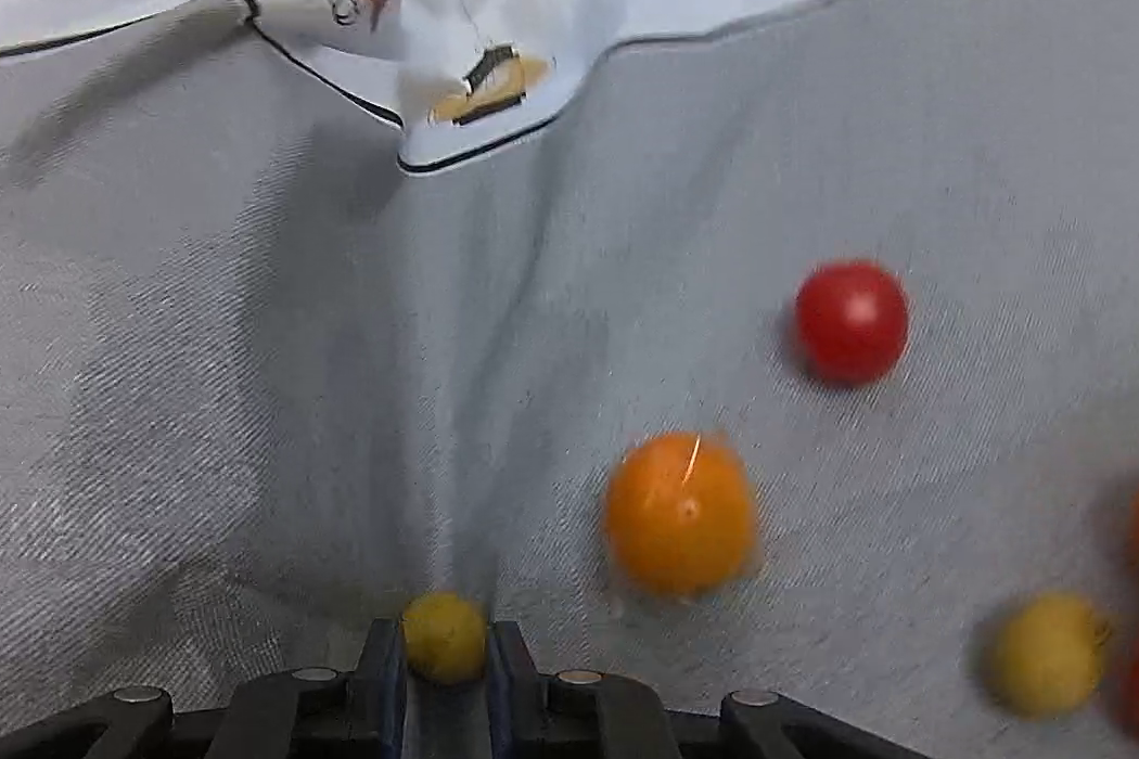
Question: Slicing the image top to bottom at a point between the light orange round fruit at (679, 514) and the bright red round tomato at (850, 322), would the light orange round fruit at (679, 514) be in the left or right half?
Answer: left

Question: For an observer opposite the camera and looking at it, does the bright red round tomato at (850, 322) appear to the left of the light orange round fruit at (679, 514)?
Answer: yes

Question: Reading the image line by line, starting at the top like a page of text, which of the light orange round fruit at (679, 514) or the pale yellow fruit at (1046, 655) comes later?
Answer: the pale yellow fruit

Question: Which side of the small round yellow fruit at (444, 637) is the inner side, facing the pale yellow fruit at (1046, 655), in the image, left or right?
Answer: right

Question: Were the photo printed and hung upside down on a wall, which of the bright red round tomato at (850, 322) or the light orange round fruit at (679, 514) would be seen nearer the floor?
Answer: the bright red round tomato

